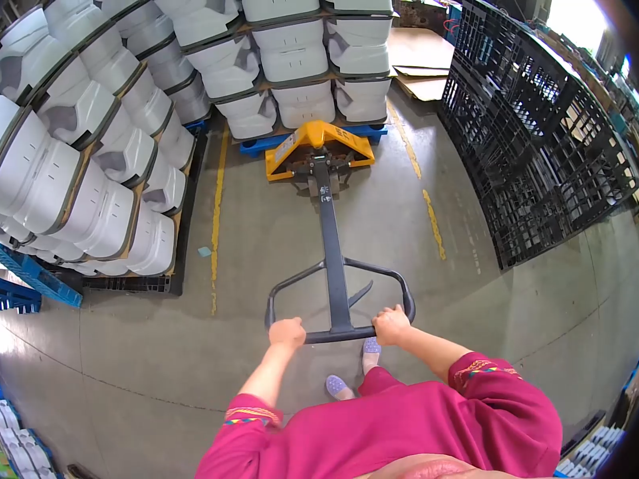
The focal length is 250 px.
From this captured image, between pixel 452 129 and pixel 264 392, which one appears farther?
pixel 452 129

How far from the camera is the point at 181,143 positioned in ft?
4.557

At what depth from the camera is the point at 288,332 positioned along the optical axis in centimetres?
55.2

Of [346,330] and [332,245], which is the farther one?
[332,245]

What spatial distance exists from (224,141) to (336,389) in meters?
1.844

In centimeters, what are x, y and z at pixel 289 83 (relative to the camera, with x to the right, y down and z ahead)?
(-14.9, -85.0, 114.2)

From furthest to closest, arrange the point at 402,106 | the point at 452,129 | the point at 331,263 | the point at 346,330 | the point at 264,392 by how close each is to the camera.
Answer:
the point at 402,106, the point at 452,129, the point at 331,263, the point at 346,330, the point at 264,392

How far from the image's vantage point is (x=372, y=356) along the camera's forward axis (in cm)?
108.9

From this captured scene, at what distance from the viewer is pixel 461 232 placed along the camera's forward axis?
4.420 ft

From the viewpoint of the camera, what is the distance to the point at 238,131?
1.402 m

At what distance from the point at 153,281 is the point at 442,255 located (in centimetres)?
181.6

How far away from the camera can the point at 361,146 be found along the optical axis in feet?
4.537

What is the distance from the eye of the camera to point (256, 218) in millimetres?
1460

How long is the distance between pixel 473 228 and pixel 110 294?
8.198ft

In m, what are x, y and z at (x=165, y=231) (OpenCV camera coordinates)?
(-0.875, -0.046, 1.213)

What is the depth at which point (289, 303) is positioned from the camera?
1291 millimetres

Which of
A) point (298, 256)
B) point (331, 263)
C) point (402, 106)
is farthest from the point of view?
point (402, 106)

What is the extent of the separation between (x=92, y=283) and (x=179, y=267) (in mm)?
881

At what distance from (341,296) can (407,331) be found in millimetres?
202

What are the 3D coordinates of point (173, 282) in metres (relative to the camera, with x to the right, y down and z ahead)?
(-0.864, 0.256, 1.263)

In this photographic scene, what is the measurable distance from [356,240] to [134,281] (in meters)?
1.491

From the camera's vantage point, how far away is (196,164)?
1581 mm

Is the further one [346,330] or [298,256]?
[298,256]
